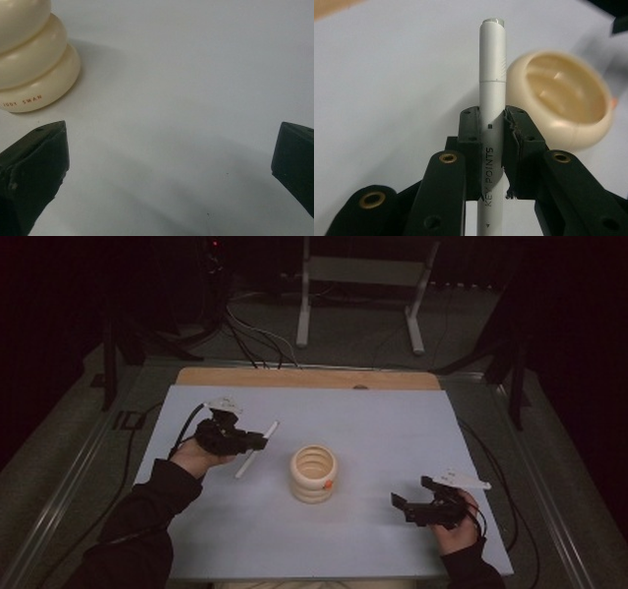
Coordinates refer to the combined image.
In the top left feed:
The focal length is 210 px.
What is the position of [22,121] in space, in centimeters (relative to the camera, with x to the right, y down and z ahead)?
(-13.5, 0.4, 20.7)

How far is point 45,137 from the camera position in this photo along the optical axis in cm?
7.2

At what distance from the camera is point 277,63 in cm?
20.4

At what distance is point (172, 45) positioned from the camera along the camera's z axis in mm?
247

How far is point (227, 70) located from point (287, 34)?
3.28 inches

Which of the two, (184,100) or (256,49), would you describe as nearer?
(184,100)

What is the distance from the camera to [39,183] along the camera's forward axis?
0.07 meters

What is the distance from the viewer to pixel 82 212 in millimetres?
143

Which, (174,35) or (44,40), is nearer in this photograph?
(44,40)

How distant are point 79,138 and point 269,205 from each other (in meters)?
0.15

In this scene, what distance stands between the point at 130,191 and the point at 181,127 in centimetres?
6.4

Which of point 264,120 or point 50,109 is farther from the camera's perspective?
point 50,109

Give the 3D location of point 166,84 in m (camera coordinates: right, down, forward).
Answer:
(0.009, -0.033, 0.209)

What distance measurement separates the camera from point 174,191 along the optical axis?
144 millimetres

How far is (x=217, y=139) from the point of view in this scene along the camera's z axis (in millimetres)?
163

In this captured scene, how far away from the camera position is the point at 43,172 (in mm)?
68

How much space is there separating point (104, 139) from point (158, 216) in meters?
0.08
